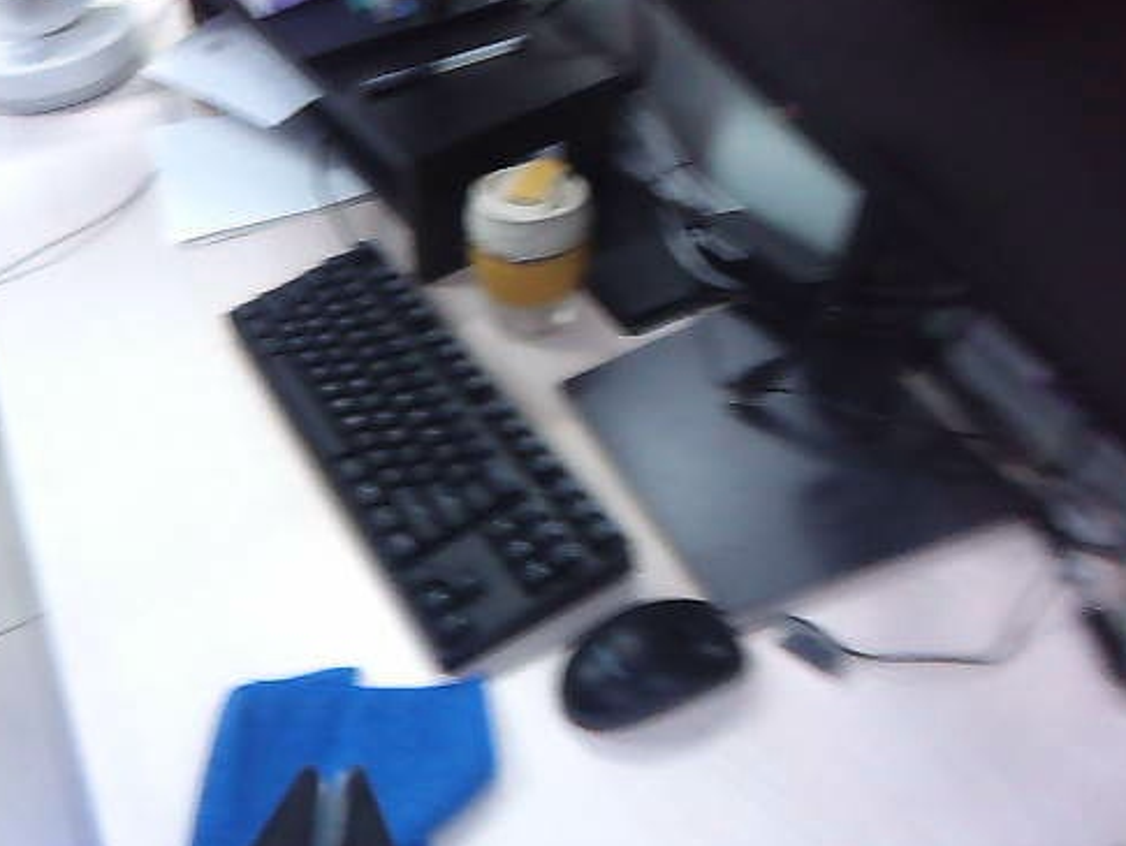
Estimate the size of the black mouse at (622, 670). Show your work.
Real span ~ 10.4 cm
Opposite edges: (564, 697), (726, 623)
Apparent span = sqrt((726 - 564)**2 + (697 - 623)**2) = 178 px
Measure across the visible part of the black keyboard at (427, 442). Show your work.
Real span ~ 12.8 cm
Opposite edges: (340, 496), (502, 396)
Apparent span = sqrt((502 - 340)**2 + (496 - 396)**2) = 190 px
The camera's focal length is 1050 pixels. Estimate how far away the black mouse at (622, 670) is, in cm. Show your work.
Depth = focal length * real span / apparent span = 1050 * 10.4 / 178 = 61.3 cm
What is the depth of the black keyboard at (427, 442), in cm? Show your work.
Depth = focal length * real span / apparent span = 1050 * 12.8 / 190 = 70.7 cm
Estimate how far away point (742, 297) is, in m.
0.809
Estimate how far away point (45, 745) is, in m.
1.473
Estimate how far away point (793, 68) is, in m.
0.536
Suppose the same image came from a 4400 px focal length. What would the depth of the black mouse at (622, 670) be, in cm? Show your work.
Depth = focal length * real span / apparent span = 4400 * 10.4 / 178 = 257.1 cm
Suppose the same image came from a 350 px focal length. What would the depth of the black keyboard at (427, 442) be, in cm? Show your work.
Depth = focal length * real span / apparent span = 350 * 12.8 / 190 = 23.6 cm
